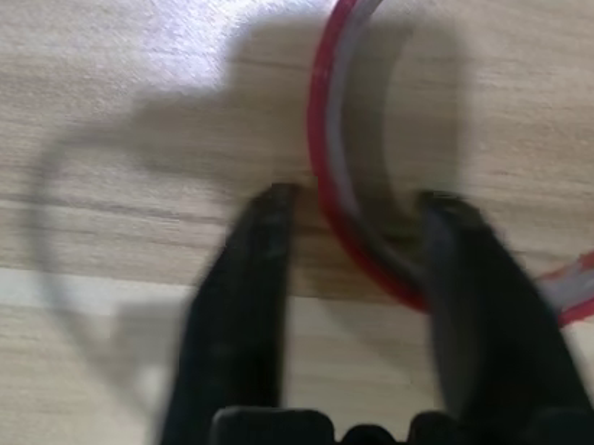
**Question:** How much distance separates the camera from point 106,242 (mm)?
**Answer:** 127 mm

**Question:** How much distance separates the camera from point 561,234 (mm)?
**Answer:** 131 mm

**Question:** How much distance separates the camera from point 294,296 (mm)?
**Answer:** 132 mm

